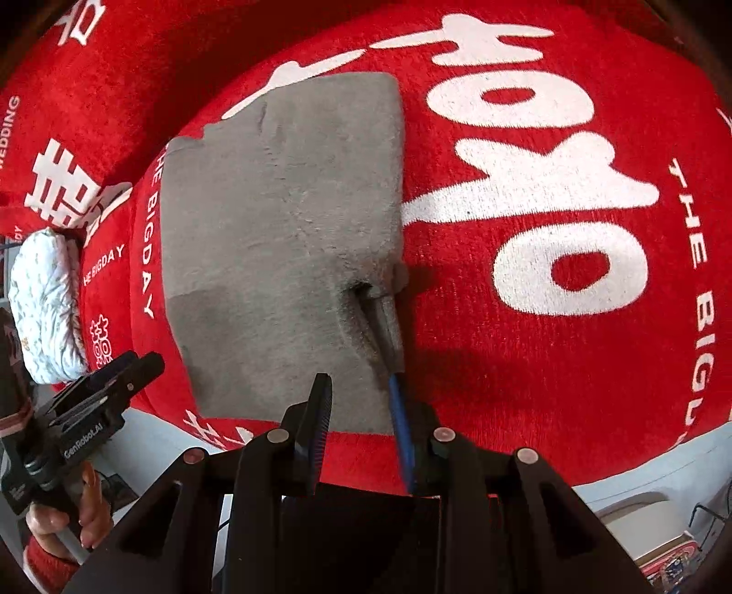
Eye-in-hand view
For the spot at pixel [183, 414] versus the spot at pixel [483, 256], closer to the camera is the spot at pixel [483, 256].
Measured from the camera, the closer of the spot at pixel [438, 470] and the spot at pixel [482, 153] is the spot at pixel [438, 470].
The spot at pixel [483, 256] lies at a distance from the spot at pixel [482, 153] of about 73 mm.
